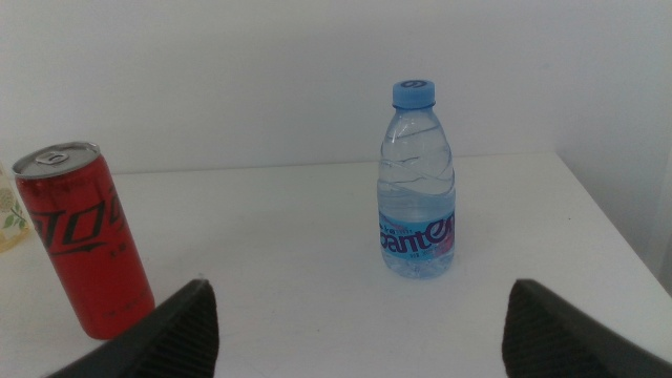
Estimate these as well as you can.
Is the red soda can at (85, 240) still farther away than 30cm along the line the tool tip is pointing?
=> no
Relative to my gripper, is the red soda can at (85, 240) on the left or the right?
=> left
